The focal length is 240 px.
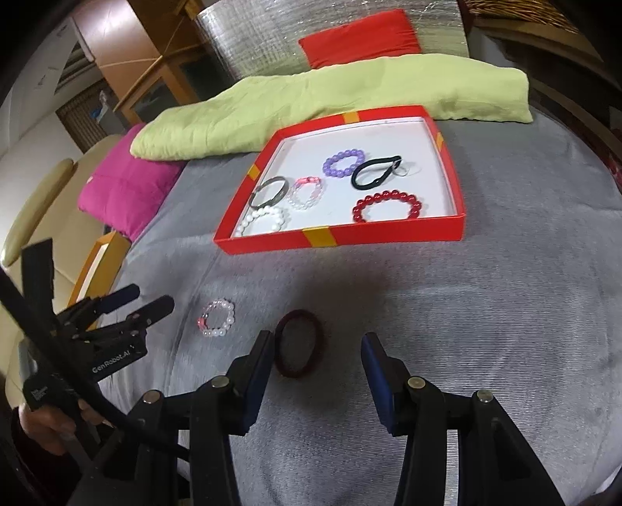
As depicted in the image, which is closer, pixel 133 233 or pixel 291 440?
pixel 291 440

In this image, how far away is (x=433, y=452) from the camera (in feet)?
0.146

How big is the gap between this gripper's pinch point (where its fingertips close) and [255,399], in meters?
0.055

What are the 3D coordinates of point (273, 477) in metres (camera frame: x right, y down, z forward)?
(-0.033, 0.158, 0.134)

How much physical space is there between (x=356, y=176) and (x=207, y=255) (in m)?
0.217

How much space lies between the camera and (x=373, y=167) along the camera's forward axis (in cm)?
26.5

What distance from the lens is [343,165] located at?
289 millimetres

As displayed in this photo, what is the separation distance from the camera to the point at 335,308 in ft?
0.626

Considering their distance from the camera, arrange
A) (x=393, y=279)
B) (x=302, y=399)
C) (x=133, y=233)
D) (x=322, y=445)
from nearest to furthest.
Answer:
(x=322, y=445)
(x=302, y=399)
(x=393, y=279)
(x=133, y=233)

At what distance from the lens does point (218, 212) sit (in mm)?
354

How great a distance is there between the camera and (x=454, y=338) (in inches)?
5.66

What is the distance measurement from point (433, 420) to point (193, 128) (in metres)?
0.563

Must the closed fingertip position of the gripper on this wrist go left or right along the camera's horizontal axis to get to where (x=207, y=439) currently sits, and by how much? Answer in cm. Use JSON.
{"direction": "left", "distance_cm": 3.2}

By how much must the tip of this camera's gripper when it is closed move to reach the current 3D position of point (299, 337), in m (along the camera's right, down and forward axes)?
(-0.014, 0.014, 0.058)

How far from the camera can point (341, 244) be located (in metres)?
0.222

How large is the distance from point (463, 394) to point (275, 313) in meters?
0.166

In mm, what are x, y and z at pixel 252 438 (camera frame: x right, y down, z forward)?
(-51, 133, 155)

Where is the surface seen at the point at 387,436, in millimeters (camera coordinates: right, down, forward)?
(47, 108, 126)

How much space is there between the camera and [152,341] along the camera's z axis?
0.829 feet

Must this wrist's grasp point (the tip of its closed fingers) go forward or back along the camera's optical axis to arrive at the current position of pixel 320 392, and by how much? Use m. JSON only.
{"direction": "forward", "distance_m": 0.030}

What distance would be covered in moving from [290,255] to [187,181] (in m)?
0.430

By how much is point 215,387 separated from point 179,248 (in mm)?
335

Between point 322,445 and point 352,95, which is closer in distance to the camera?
point 322,445

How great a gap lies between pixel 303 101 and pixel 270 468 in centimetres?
50.0

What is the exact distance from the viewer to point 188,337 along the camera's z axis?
0.762 ft

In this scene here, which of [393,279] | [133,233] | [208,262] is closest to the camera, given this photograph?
[393,279]

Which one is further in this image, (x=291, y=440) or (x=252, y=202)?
(x=252, y=202)
